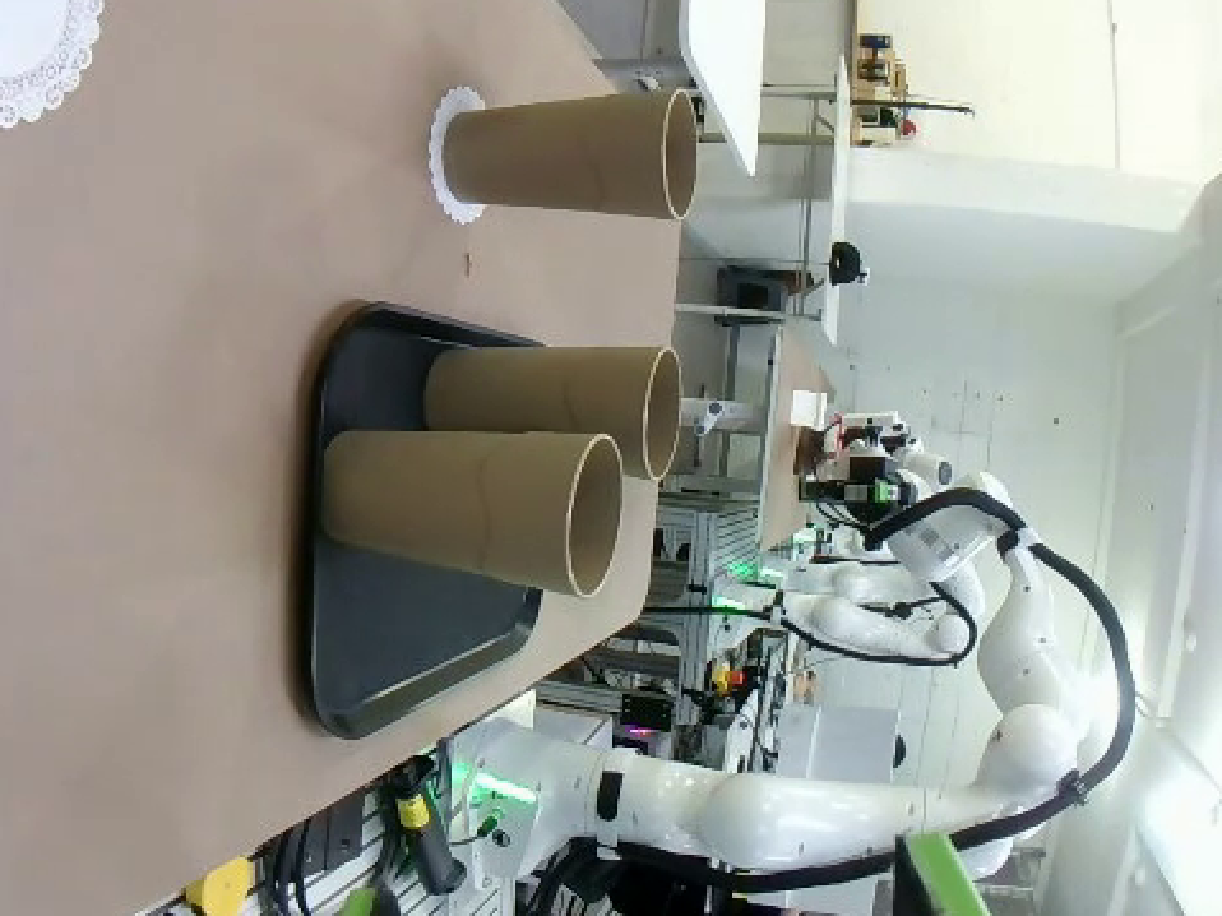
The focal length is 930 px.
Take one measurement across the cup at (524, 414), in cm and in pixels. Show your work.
True span ~ 16.4 cm
Edge pixels: (424, 414), (677, 414)
Span in the image = 677 - 424 = 253 px
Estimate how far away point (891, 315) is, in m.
4.682
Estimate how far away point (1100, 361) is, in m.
4.460
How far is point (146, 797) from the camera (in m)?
0.386
